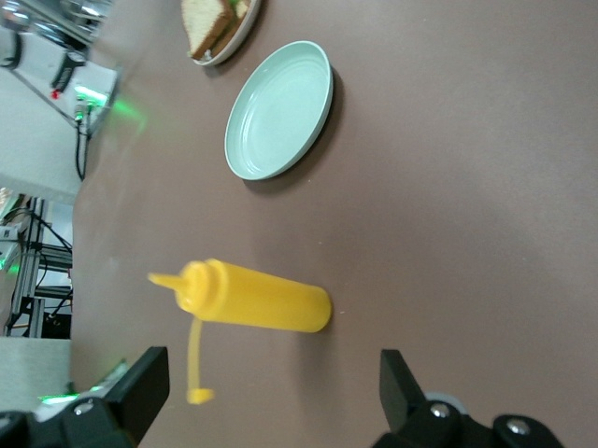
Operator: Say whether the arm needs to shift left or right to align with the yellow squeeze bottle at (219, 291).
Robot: I'd say left.
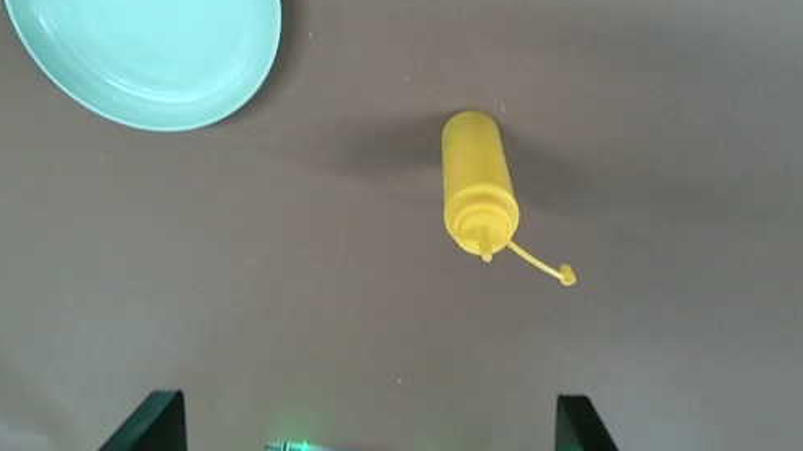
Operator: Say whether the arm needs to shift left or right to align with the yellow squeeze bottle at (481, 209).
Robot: I'd say right.
